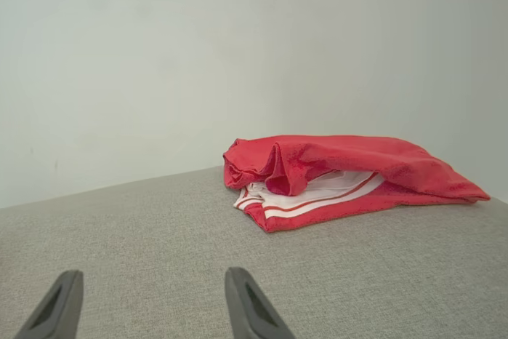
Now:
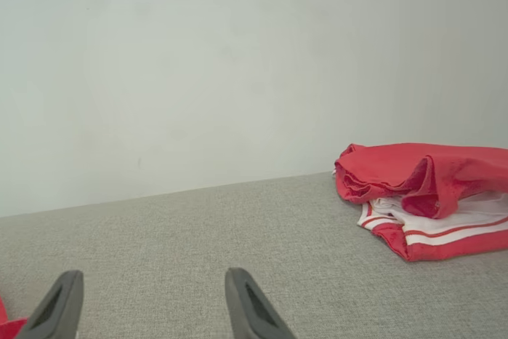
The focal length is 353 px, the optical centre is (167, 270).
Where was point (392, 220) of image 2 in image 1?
[259, 200]
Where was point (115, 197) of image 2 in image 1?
[34, 201]
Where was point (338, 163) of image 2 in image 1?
[224, 156]
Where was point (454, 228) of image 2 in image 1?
[306, 202]
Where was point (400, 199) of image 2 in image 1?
[265, 182]
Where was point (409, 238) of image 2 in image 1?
[267, 213]
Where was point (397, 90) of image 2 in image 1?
[282, 90]
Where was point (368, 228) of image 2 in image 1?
[241, 209]
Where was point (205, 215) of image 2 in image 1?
[107, 209]
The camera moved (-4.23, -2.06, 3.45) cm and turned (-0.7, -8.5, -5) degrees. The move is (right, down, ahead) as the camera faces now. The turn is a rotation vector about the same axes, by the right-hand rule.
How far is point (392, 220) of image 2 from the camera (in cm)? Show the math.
Same point in image 1: (259, 200)
Lens distortion: small
Corrected for the turn = (259, 200) rotated by (0.7, 8.5, 5) degrees = (324, 203)
Parallax in x = 324 - 392 = -68 px
Pixels from centre = 324 - 167 = 157 px
Depth = (focal length × move right - pixels from centre × move ahead) / parallax = (353 × (-4.23) - 157 × 3.45) / (-68) = (-1493.19 - 541.65) / (-68) = -2034.84 / (-68) = 29.9 cm
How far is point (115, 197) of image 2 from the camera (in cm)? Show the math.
Same point in image 1: (34, 201)
Lens distortion: small
Corrected for the turn = (34, 201) rotated by (0.7, 8.5, 5) degrees = (97, 191)
Parallax in x = 97 - 115 = -18 px
Pixels from centre = 97 - 167 = -70 px
Depth = (focal length × move right - pixels from centre × move ahead) / parallax = (353 × (-4.23) - (-70) × 3.45) / (-18) = (-1493.19 - (-241.5)) / (-18) = -1251.69 / (-18) = 69.5 cm
